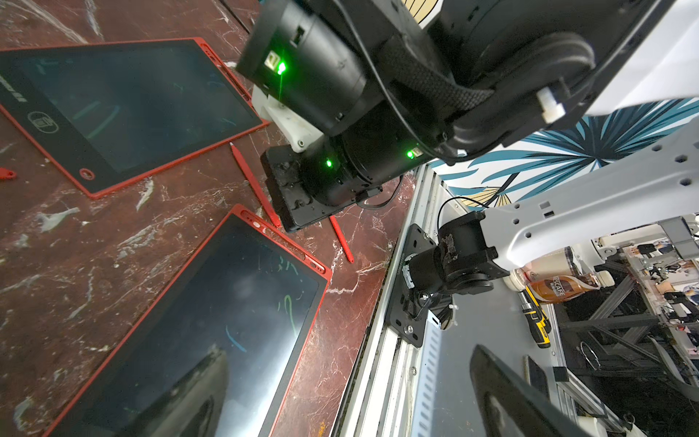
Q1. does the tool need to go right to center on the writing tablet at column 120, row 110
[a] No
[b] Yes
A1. a

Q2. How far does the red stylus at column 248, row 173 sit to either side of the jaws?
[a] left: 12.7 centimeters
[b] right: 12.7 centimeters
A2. a

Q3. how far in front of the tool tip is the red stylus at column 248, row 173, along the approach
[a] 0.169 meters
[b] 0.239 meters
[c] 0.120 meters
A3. b

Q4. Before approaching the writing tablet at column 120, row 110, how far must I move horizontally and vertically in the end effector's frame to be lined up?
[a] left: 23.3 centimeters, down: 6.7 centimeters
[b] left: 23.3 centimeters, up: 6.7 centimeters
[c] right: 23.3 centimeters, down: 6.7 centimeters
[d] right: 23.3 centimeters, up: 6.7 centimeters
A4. b

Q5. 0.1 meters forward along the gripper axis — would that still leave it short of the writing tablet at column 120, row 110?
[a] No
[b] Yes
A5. b

